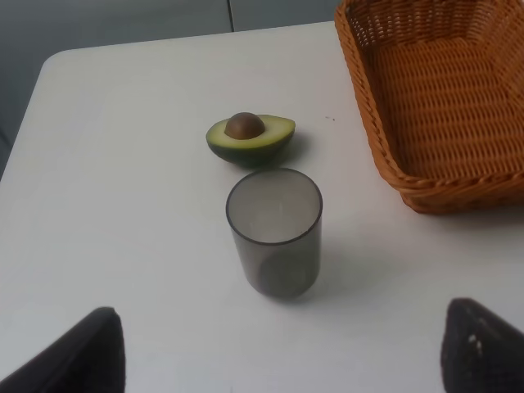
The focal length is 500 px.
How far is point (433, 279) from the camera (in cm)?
34.7
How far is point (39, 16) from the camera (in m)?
0.638
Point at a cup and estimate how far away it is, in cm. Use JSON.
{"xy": [274, 228], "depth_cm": 29.1}
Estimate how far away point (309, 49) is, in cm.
54.7
